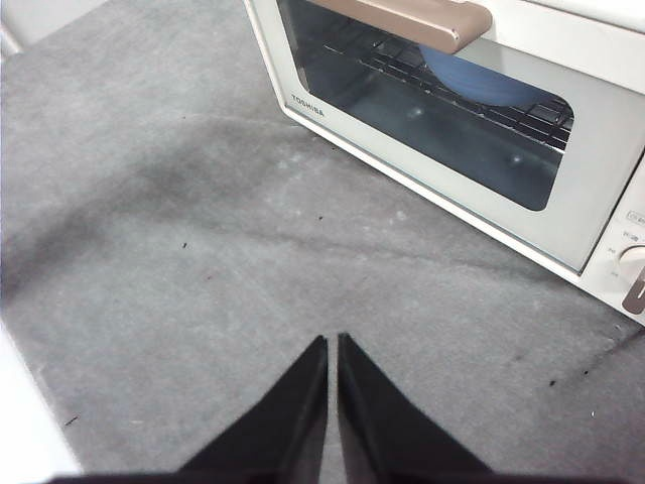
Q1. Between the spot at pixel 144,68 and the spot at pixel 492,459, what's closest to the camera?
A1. spot at pixel 492,459

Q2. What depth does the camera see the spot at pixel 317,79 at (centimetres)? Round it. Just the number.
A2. 38

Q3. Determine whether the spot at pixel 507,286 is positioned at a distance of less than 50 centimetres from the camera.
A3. Yes

